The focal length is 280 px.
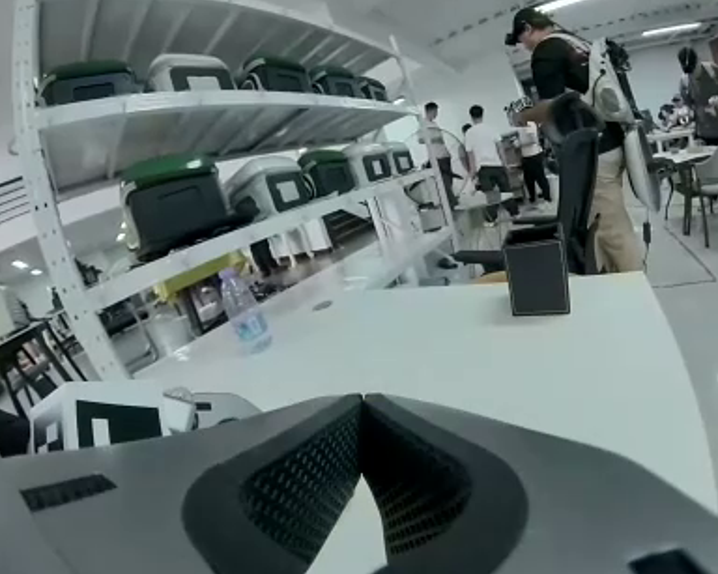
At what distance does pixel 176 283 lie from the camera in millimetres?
1981

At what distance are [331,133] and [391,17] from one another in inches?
83.67

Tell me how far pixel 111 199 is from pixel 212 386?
5.604m

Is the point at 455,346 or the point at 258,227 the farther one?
the point at 258,227

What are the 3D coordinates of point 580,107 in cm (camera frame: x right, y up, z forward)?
(72.2, 56.6, 65.7)

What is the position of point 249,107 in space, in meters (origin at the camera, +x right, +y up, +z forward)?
(-0.349, 0.554, 0.749)

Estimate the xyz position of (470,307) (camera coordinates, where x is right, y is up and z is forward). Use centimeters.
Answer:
(20.2, -4.0, 49.4)

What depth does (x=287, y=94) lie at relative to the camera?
830mm

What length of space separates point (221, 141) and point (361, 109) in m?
0.649

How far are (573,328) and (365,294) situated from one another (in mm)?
506

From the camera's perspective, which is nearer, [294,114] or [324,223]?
[294,114]

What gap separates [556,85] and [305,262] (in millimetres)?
3614

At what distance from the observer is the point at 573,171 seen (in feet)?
2.284

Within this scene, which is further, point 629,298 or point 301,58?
point 301,58

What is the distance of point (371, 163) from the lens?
1.399 metres

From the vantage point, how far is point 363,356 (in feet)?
1.566

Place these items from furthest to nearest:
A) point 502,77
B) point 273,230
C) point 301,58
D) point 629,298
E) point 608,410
point 502,77 > point 301,58 > point 273,230 > point 629,298 > point 608,410

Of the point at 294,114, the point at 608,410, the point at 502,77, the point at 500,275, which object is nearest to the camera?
the point at 608,410

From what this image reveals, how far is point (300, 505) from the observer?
0.244ft

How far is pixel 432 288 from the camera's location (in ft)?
2.063

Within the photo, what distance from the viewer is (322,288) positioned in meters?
1.365

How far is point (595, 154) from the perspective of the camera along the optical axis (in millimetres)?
770

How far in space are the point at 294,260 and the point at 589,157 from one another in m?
3.758
